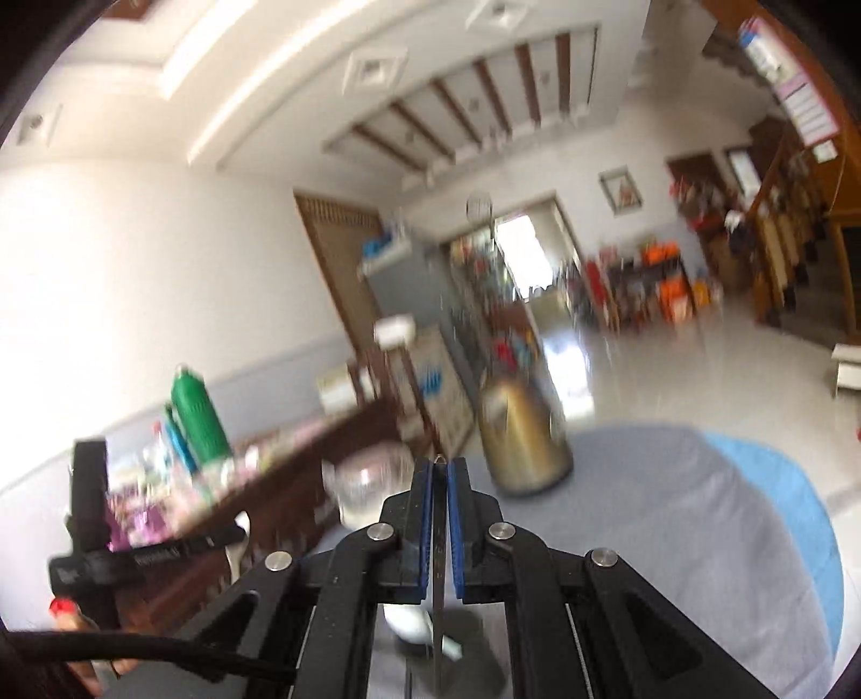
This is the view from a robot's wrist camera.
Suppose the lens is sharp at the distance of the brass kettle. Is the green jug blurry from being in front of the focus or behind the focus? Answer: behind the focus
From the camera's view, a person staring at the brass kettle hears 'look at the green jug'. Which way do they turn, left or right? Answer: left
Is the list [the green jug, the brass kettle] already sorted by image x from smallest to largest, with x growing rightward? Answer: yes
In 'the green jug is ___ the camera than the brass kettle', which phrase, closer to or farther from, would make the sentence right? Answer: farther from
